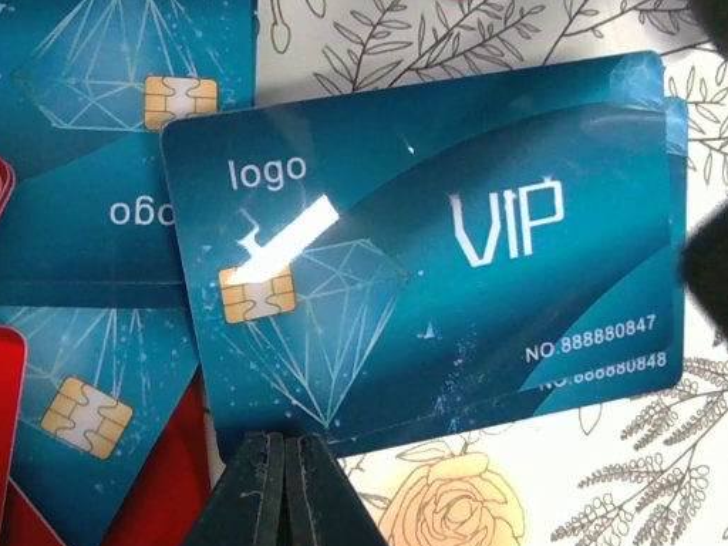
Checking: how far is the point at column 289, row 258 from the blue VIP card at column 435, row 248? about 2.4 cm
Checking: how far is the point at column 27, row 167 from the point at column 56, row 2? about 2.5 cm
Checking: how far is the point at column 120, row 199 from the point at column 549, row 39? about 8.5 cm
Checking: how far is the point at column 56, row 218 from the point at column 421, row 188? about 5.6 cm
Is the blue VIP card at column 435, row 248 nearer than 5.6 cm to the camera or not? no
